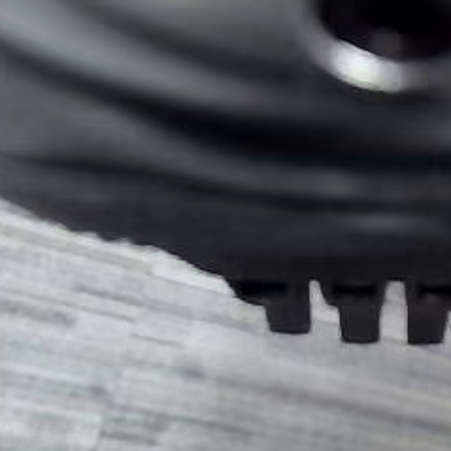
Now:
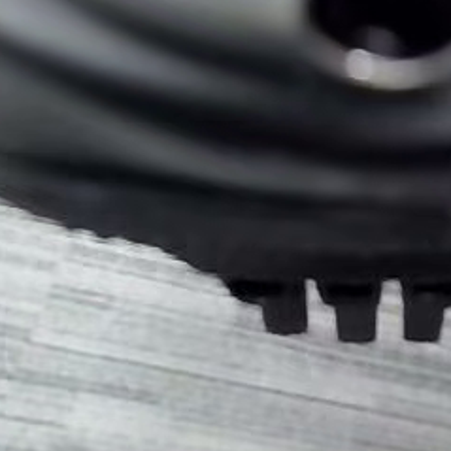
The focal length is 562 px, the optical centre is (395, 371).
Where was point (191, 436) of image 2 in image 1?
[280, 360]
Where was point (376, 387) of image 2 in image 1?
hidden
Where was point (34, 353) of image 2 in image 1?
[156, 285]
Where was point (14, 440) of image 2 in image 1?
[146, 356]
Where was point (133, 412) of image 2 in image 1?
[235, 338]
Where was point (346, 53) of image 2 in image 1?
moved
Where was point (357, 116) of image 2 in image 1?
on the gripper
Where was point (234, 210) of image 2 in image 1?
on the gripper
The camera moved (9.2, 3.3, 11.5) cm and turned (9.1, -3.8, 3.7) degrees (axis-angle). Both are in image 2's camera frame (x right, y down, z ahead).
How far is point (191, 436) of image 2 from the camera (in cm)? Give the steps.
Match in image 1: (280, 360)
Lens distortion: small
With the camera's turn undone = (280, 360) rotated by (-9.1, 3.8, -3.7) degrees = (320, 456)
Shift in x = 320 - 191 = 129 px
Pixels from centre = 320 - 395 = -75 px
Depth = (focal length × move right - pixels from centre × move ahead) / shift = (562 × 9.2 - (-75) × 11.5) / 129 = (5170.4 - (-862.5)) / 129 = 6032.9 / 129 = 46.8 cm
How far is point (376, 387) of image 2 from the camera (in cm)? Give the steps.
Match in image 1: hidden, so can't triangulate
Depth by eye ≈ 52.5 cm
